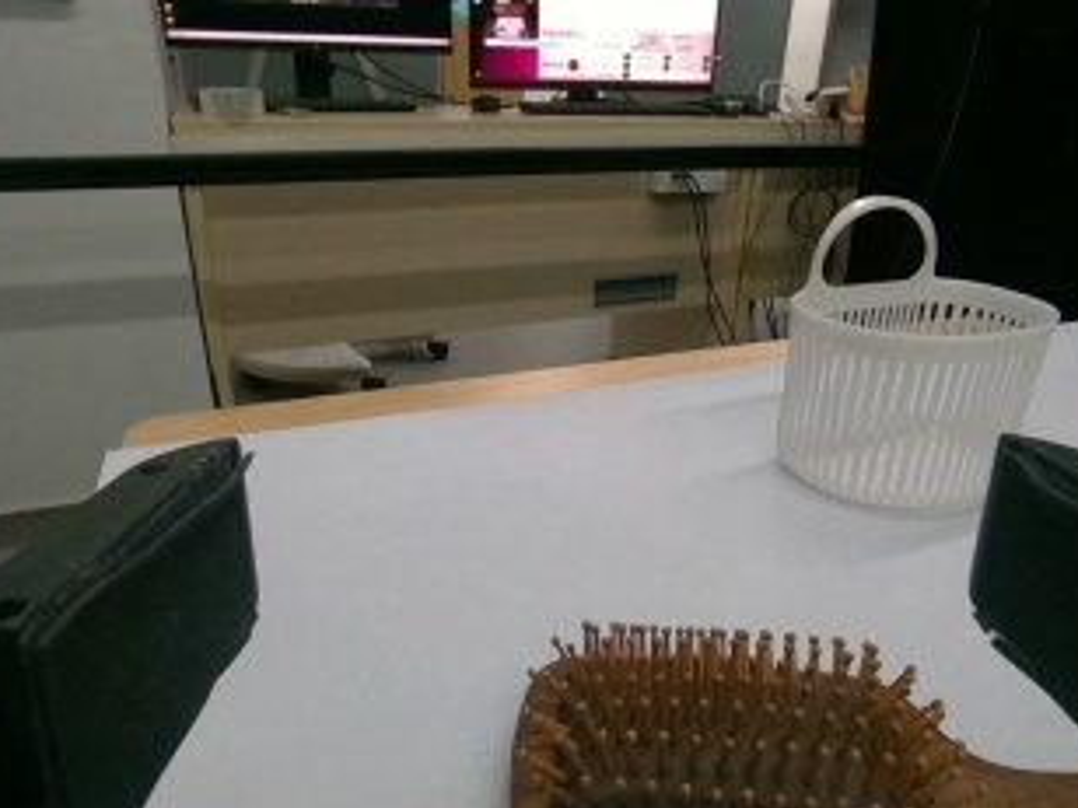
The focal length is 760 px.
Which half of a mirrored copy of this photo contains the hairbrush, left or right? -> left
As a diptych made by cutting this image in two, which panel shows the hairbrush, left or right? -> right
